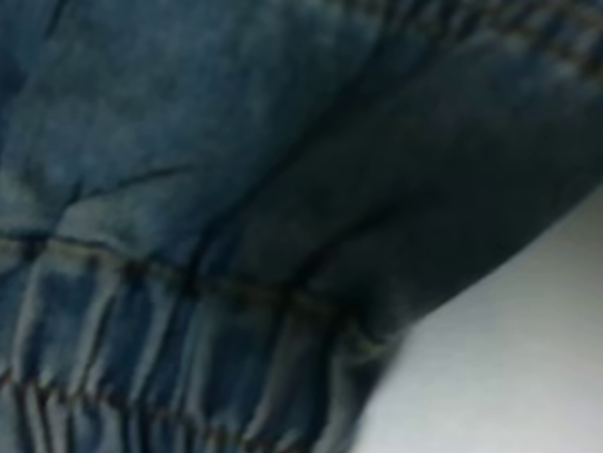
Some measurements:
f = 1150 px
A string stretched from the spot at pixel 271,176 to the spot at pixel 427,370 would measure 4.6cm.
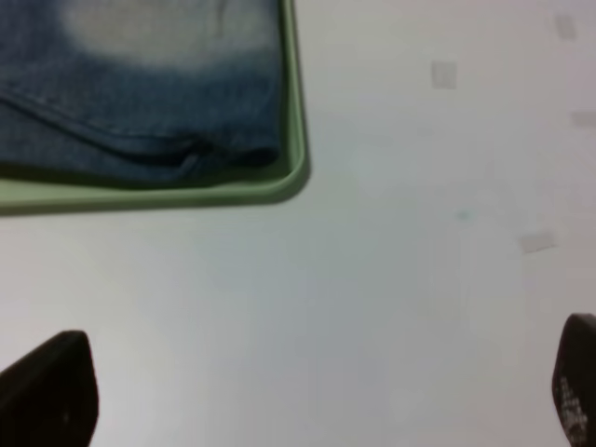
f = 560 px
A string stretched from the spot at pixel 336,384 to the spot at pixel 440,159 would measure 18.3cm.
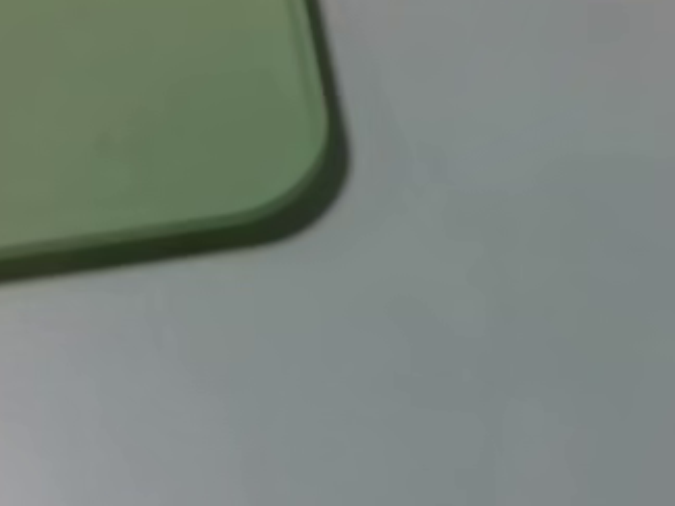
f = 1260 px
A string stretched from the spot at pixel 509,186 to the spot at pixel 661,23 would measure 7.5cm.
